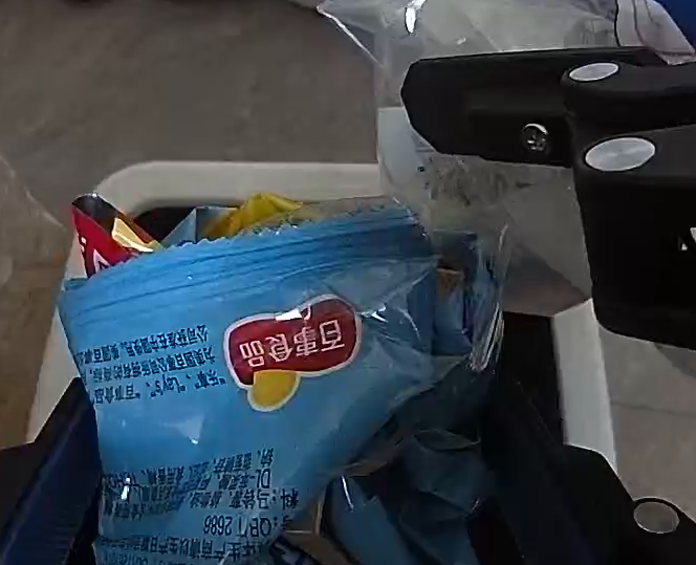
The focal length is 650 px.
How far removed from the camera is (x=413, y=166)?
122 millimetres

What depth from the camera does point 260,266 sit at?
9.5cm

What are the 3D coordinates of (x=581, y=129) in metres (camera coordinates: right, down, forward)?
(0.029, -0.018, 0.074)

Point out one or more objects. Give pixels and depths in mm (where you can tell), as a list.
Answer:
- clear bag (455, 25)
- crumpled blue snack bag (245, 424): 92 mm
- white trash bin (586, 371): 226 mm

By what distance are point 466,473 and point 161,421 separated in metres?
0.049

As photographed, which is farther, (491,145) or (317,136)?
(317,136)

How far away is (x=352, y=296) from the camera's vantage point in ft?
0.311

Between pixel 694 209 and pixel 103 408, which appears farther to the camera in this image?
pixel 103 408

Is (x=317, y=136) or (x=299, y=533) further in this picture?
(x=317, y=136)

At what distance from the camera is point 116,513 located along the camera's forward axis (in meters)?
0.096

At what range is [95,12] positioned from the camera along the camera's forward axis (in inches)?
29.62

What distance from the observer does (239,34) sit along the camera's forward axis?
0.728 metres

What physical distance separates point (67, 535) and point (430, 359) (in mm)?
61

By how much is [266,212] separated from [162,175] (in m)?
0.161

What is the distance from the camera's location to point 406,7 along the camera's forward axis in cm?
11.5

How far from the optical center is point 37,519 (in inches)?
2.98

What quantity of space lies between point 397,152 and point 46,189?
0.604 m

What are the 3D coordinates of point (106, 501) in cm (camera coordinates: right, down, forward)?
(-3.9, 3.7, 9.6)
